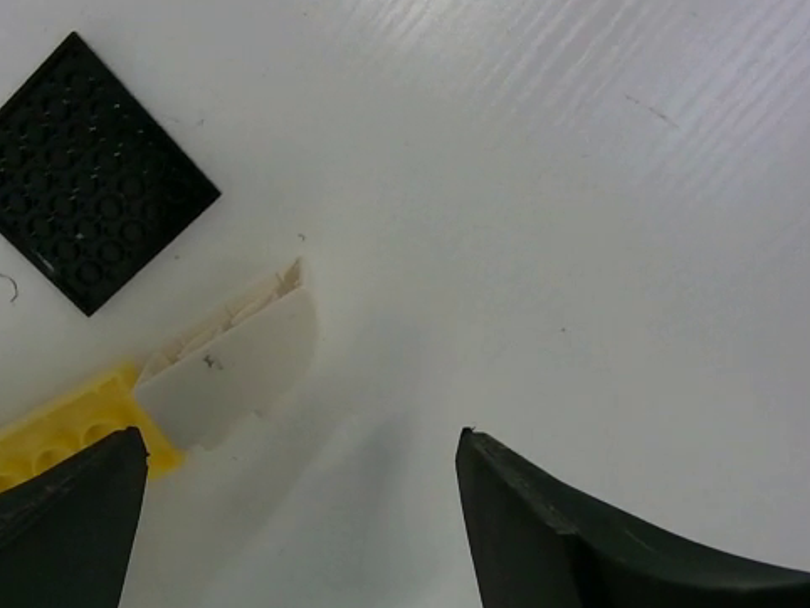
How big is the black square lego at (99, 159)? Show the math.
Real span ≈ 4.8 cm
Opposite edges: (15, 244), (147, 112)
Span in pixels = sqrt((147 - 15)^2 + (244 - 112)^2) = 187 px
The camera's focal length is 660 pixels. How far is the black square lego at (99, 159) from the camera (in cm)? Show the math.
Depth = focal length * real span / span in pixels = 660 * 4.8 / 187 = 16.9 cm
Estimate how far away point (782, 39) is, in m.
0.15
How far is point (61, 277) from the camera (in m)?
0.17
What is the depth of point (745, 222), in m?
0.17
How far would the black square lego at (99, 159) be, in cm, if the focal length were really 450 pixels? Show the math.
Depth = focal length * real span / span in pixels = 450 * 4.8 / 187 = 11.6 cm
